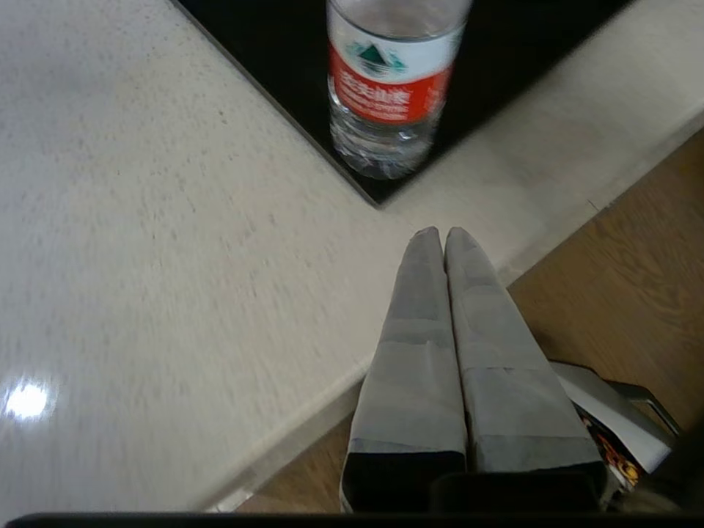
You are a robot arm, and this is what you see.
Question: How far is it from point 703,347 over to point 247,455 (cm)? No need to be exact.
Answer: 133 centimetres

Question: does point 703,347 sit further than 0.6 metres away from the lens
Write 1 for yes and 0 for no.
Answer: 1

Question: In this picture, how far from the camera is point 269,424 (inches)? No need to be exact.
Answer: 11 inches

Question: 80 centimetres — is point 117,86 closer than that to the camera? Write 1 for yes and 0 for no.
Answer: 1

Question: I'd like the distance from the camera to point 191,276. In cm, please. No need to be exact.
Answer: 32 centimetres

